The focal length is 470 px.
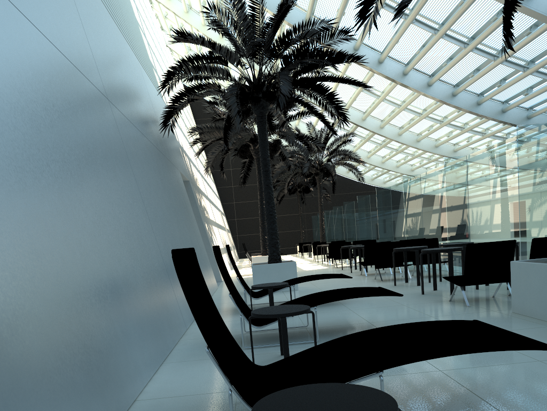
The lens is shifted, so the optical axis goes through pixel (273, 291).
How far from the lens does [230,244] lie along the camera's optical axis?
92.8ft

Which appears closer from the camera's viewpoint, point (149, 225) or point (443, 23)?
point (149, 225)

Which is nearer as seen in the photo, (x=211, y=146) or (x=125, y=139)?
(x=125, y=139)

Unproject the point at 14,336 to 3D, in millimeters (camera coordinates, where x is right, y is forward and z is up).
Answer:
(-1268, 2281, -218)

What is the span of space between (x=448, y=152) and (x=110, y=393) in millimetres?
23044

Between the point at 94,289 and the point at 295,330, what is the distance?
2.91m

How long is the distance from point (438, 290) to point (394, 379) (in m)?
5.26

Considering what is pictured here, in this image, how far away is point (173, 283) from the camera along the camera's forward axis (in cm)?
669

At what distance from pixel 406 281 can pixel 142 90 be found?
23.2ft

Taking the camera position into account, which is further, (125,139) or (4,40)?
(125,139)

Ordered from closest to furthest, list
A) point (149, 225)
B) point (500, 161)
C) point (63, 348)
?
1. point (63, 348)
2. point (149, 225)
3. point (500, 161)

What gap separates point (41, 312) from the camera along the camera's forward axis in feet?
8.60

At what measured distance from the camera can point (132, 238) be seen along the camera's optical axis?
16.9ft

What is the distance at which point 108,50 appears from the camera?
7.43 m

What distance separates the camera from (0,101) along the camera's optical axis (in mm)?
2955

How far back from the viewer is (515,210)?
28.3 ft

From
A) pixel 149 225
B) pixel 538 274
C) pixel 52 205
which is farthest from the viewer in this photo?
pixel 149 225

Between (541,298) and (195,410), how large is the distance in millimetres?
4132

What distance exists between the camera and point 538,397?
9.91 feet

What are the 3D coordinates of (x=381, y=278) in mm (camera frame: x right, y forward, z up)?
(2530, 10893, 334)

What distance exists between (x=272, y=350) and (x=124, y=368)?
69.1 inches

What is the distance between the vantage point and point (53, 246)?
3.05 meters

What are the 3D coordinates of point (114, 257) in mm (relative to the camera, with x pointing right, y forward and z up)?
(-1466, 4297, 319)
